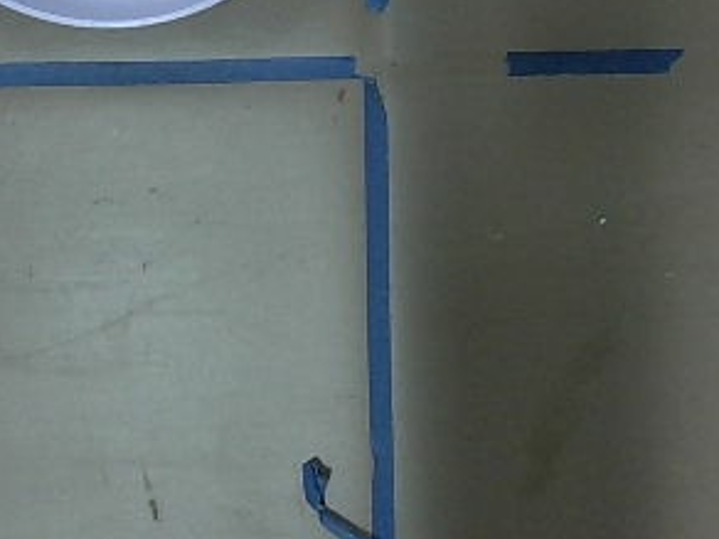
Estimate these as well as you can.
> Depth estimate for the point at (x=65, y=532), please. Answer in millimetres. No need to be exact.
527
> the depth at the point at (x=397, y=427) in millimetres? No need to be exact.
513
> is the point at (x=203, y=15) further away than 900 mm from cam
No
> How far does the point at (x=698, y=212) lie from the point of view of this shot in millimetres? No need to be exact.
488
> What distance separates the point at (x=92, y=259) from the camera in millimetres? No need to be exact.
498
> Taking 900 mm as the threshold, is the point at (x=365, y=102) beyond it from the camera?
No
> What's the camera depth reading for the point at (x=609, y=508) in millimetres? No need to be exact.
520
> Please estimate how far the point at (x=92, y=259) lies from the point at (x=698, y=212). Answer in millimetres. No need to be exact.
262
